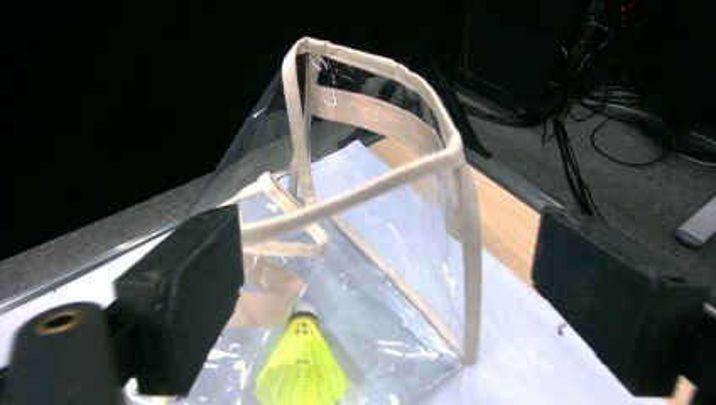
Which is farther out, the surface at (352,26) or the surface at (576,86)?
The surface at (576,86)
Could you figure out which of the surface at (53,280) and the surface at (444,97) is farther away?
The surface at (444,97)
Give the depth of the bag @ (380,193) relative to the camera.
0.16 metres
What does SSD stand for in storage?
Solid-state drive
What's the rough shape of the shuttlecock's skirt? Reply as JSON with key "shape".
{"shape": "cone"}
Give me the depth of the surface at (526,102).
1.47 metres
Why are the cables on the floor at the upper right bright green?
They aren't, they're mostly black.
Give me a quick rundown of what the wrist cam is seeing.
A clear plastic bag with beige trim stands open on a white-covered table, with a yellow shuttlecock visible at the bottom of the frame. Dark gripper fingers come in from the left and right edges. Behind the table there's a grey floor with loose black cables and a dark background.
